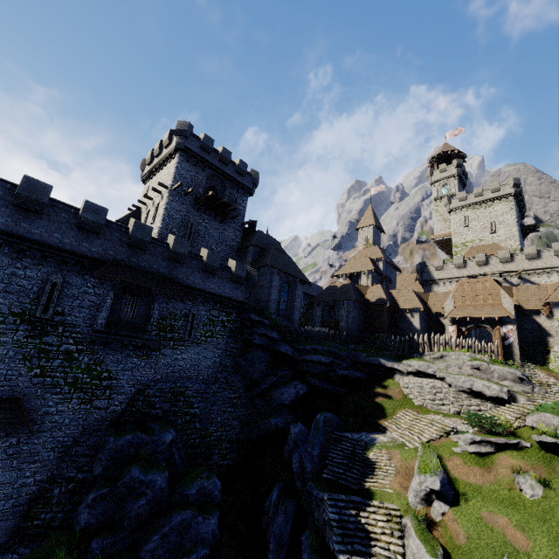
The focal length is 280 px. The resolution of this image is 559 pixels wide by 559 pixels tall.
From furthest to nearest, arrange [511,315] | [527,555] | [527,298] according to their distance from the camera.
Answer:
[527,298] > [511,315] > [527,555]

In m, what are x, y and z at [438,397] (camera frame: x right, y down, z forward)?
(13.52, 10.10, 23.84)

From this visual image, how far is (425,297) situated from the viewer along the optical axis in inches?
1523

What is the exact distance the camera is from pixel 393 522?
14.7 m

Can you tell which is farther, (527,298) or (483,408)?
(527,298)

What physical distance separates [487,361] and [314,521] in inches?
746

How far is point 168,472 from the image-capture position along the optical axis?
17.9m

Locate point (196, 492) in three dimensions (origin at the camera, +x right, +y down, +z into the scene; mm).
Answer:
(-5106, 13019, 17109)

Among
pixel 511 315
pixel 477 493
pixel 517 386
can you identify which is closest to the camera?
pixel 477 493

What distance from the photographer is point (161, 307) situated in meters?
21.2

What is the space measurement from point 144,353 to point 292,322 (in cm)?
1575

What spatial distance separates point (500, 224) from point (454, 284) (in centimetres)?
1424

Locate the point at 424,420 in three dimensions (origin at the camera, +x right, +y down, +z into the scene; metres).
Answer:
(11.23, 10.96, 21.72)

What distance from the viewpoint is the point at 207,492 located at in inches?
701

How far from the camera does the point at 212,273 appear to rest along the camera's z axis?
24047mm

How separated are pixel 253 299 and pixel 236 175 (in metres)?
16.0

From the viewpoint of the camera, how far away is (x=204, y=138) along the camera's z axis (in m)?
31.5

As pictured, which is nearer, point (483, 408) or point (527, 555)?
point (527, 555)

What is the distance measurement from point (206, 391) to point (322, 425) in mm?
9579

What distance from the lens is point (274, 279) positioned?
29.8 metres

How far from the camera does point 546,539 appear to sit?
12242 mm

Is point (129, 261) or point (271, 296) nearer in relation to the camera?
point (129, 261)

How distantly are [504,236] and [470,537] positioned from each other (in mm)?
50049
